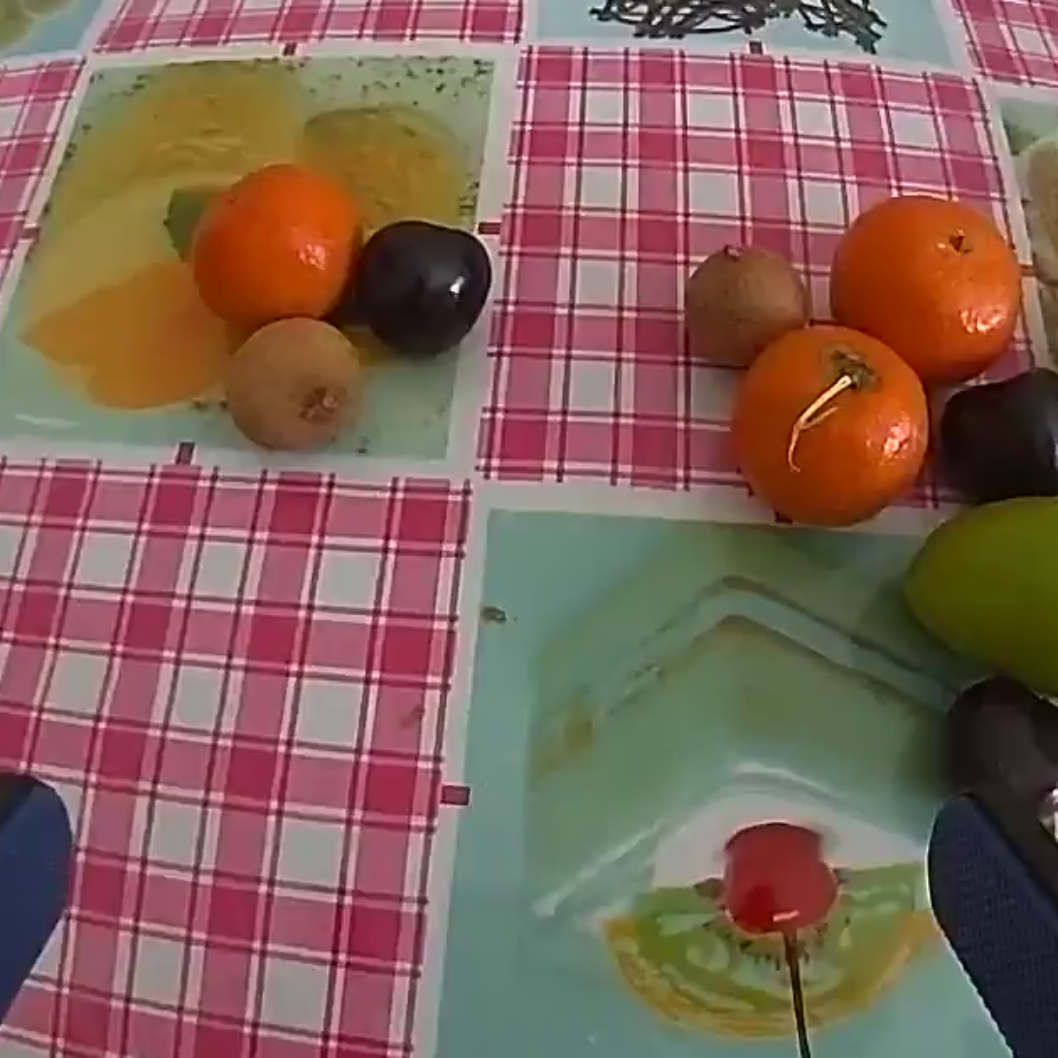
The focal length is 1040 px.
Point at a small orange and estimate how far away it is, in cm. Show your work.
Pixel: (833, 422)
Endpoints: (830, 327), (830, 524)
Span in pixels = 524 - 327 = 197 px
Physical span ~ 3.5 cm
Depth = focal length * physical span / span in pixels = 1040 * 3.5 / 197 = 18.5 cm
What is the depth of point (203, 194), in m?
0.240
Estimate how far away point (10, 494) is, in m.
0.210
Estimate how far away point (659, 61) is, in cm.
24.8
